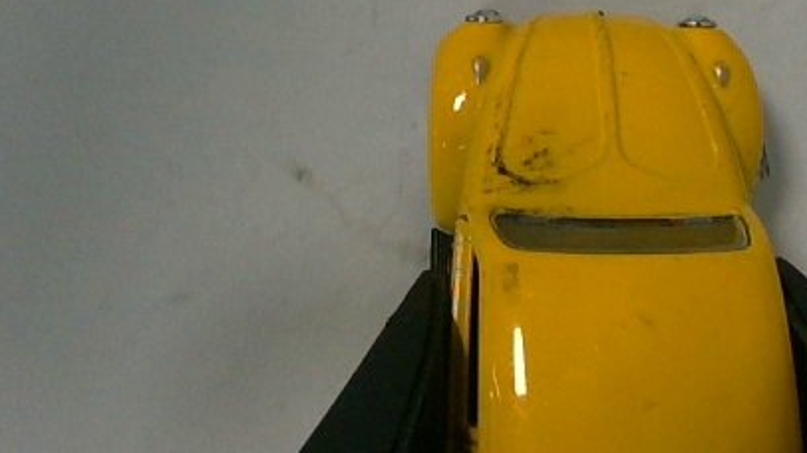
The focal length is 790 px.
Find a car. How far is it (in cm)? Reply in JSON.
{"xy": [625, 442], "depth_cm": 7.6}
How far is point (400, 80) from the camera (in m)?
0.135
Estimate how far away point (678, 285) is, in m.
0.084
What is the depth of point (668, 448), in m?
0.076
